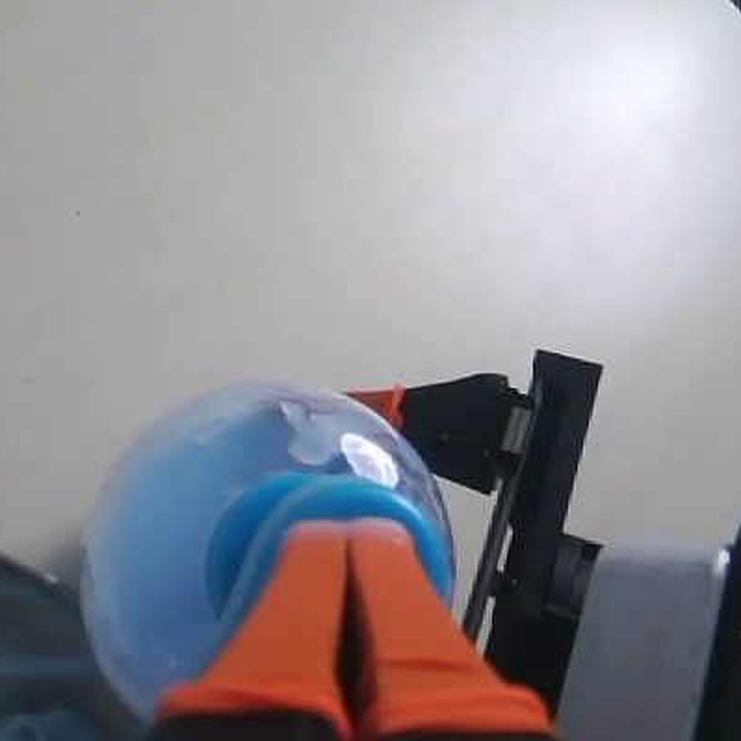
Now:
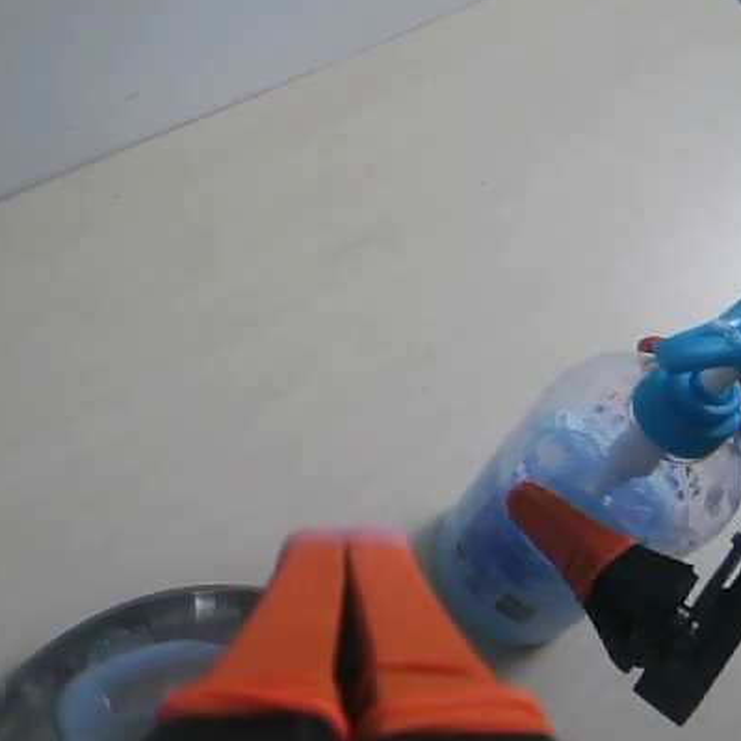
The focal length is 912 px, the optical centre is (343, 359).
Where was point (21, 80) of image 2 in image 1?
out of view
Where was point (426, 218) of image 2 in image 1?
out of view
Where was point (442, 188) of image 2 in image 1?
out of view
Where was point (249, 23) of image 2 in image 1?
out of view
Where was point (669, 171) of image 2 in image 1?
out of view
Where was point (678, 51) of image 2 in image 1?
out of view
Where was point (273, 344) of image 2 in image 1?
out of view
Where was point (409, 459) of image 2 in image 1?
[67, 268]
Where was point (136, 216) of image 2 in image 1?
out of view
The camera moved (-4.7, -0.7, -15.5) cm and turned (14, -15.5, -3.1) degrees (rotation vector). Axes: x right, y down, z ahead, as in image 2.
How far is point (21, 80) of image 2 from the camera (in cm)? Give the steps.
Same point in image 1: out of view, so can't triangulate
Estimated depth ~ 50.5 cm
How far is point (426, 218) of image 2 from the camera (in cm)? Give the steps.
Same point in image 1: out of view, so can't triangulate
Estimated depth ~ 62.1 cm
